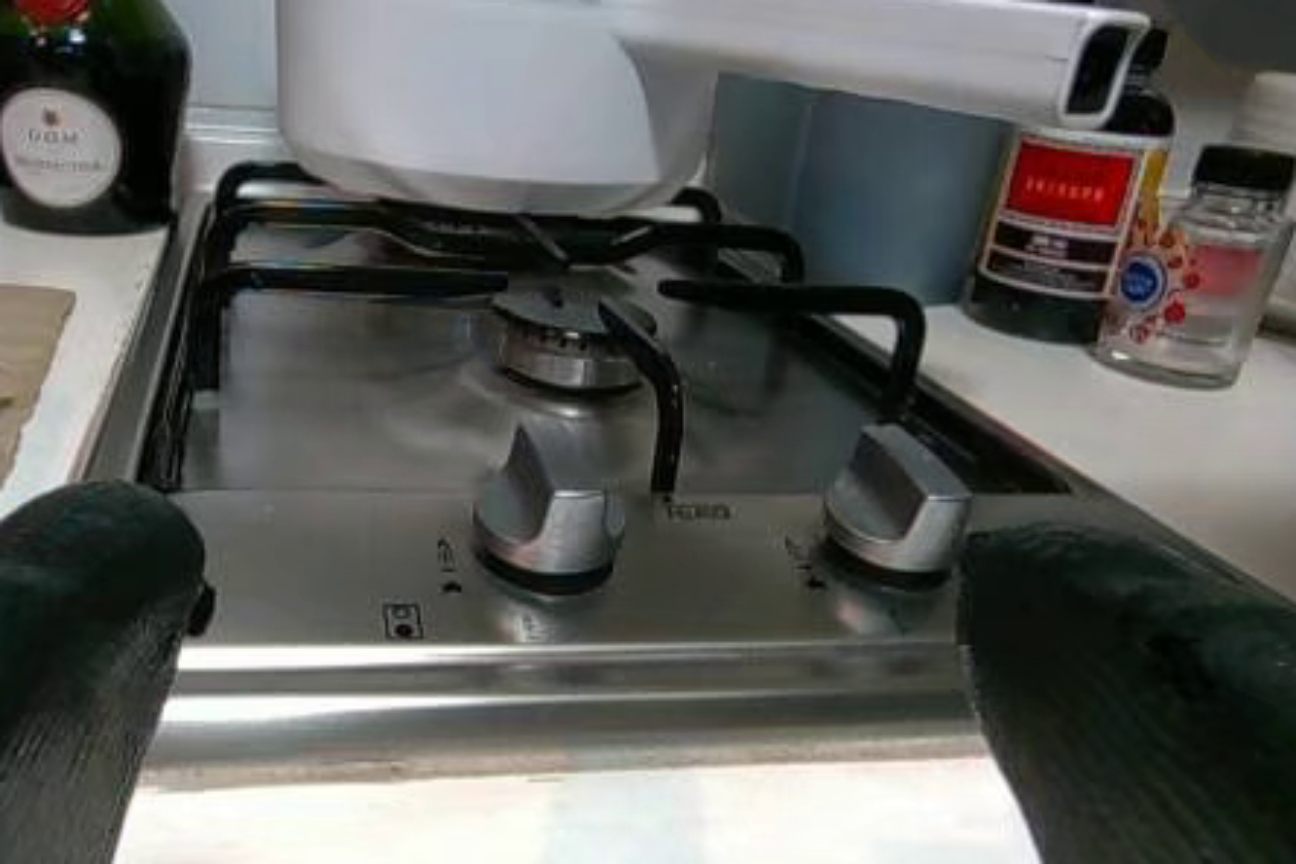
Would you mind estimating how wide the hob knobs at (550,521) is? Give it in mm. Approximately 32 millimeters.
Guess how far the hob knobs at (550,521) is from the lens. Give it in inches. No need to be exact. Close to 9 inches.
